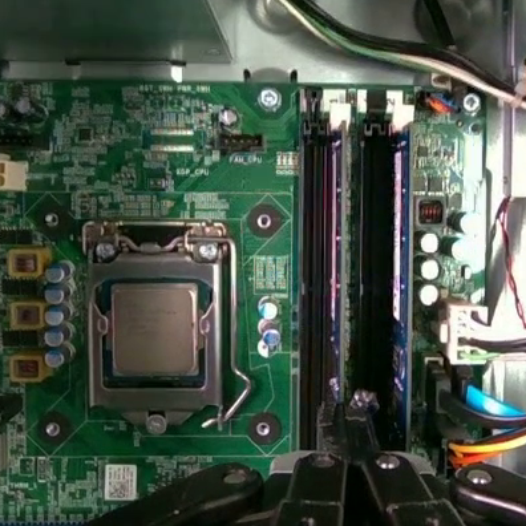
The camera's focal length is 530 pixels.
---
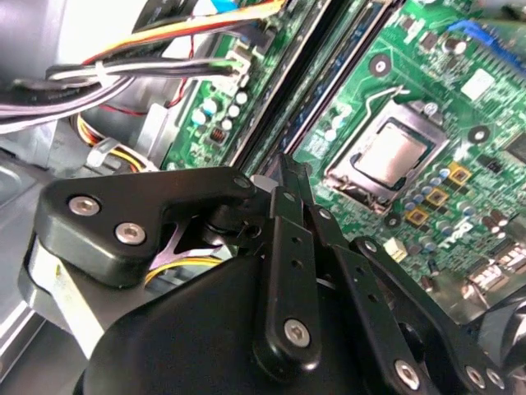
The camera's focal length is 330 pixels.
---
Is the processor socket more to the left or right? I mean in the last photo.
right
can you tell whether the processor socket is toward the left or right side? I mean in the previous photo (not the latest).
left
